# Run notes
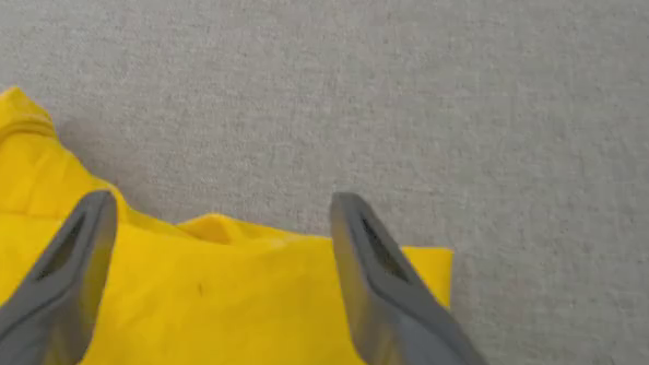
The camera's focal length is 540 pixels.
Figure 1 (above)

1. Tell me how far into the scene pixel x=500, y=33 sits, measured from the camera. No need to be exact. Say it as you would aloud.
eleven inches
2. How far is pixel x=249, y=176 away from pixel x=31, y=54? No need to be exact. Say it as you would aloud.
six inches
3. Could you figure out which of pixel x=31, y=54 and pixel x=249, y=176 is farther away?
pixel x=31, y=54
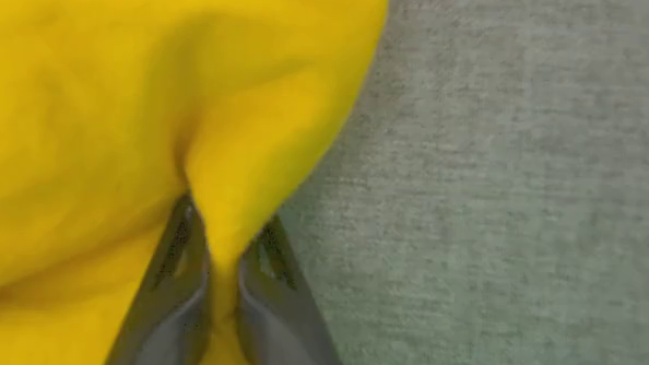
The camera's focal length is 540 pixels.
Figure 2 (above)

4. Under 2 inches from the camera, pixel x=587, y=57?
no
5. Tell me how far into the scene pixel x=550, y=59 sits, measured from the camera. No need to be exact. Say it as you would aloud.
four inches
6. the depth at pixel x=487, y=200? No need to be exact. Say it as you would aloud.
four inches
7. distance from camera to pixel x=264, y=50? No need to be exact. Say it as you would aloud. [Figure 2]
three inches
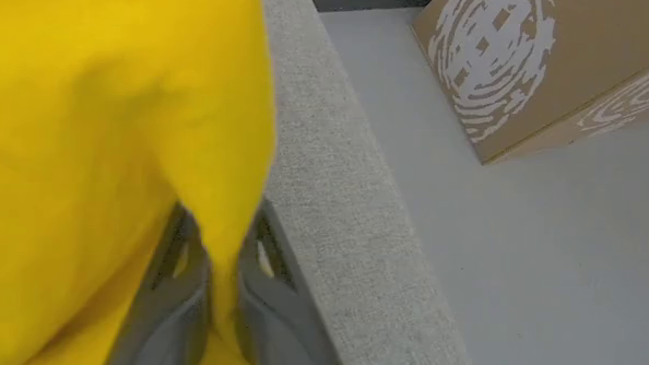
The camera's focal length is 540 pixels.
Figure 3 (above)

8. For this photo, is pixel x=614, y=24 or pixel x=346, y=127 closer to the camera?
pixel x=346, y=127
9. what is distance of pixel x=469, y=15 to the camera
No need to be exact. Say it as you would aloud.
twenty-nine inches
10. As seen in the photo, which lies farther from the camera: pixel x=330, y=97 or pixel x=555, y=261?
pixel x=555, y=261
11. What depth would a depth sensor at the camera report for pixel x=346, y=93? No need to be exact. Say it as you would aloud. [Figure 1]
ten inches
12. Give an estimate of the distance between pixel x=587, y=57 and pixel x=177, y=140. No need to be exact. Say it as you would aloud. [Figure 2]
three inches
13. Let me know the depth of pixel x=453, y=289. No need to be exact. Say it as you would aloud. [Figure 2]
four inches
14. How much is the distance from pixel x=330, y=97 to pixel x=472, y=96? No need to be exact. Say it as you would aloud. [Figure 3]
twenty-one inches
